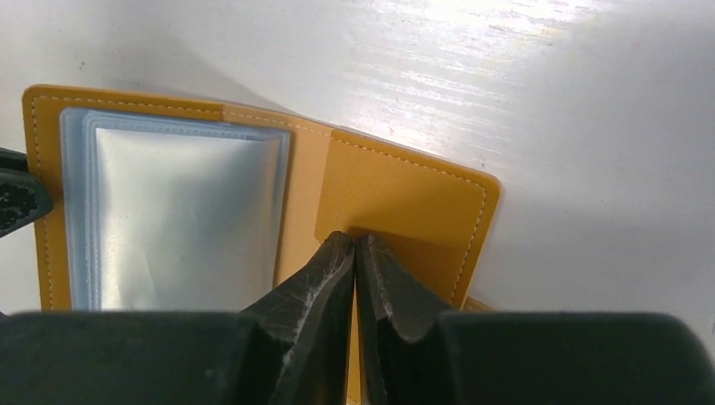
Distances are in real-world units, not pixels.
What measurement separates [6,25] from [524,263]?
0.259 metres

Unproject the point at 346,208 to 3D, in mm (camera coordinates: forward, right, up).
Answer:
(153, -4, -2)

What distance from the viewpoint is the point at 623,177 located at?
0.375 feet

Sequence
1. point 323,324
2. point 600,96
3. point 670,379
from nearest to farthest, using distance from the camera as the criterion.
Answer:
point 670,379
point 323,324
point 600,96

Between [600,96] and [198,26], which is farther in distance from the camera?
[198,26]

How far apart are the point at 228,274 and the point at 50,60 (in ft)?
0.464

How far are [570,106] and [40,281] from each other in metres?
0.184

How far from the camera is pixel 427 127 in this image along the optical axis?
13.4 cm

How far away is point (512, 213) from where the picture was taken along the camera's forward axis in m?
0.130

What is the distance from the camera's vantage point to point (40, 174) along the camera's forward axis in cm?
13.9

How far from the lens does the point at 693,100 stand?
0.336 ft

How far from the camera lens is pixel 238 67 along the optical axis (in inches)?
6.21

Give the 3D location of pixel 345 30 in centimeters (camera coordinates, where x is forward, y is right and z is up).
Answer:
(13.6, -0.4, 5.5)

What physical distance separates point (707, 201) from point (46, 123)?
0.625ft

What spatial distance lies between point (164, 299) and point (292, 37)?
10.5 centimetres

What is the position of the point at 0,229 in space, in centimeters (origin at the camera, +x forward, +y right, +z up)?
(13.1, -10.9, -0.8)

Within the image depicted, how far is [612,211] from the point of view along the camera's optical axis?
118 millimetres

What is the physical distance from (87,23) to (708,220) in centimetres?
23.7

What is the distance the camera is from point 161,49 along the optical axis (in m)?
0.171

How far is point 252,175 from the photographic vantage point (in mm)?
152

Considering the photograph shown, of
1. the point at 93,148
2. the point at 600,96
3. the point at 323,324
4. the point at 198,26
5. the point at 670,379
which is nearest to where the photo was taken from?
the point at 670,379

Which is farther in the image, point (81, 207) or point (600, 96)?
point (81, 207)

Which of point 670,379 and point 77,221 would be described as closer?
point 670,379
